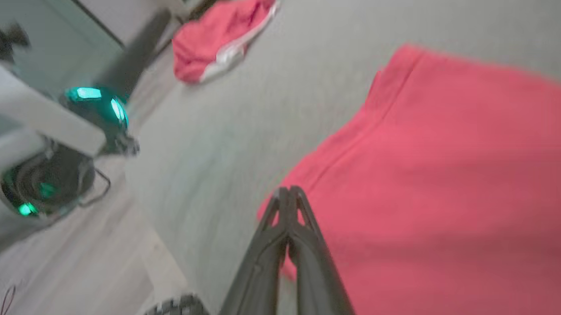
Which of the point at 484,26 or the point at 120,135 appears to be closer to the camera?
the point at 120,135

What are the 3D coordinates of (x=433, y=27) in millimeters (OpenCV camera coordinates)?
(163, -139, 264)

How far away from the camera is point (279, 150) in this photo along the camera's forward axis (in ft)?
0.87

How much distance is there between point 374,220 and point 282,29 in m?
0.36

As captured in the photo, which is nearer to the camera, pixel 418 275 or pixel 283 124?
pixel 418 275

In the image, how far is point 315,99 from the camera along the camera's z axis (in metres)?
0.28

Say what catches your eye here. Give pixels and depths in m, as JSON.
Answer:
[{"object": "red cloth", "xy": [465, 174], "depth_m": 0.161}]

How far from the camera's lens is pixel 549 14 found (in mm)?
202

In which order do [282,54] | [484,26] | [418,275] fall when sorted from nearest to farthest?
[418,275], [484,26], [282,54]

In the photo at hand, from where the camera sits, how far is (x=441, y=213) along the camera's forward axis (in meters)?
0.16

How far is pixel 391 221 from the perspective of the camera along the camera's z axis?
16.7 centimetres

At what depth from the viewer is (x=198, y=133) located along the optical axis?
386 mm

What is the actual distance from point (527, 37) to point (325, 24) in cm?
26.2

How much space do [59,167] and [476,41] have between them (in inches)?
14.41

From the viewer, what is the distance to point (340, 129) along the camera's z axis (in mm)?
235

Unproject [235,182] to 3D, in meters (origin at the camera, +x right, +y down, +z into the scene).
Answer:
(-0.051, 0.028, 0.278)

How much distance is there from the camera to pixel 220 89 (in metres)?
0.43

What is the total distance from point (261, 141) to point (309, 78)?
0.338 ft
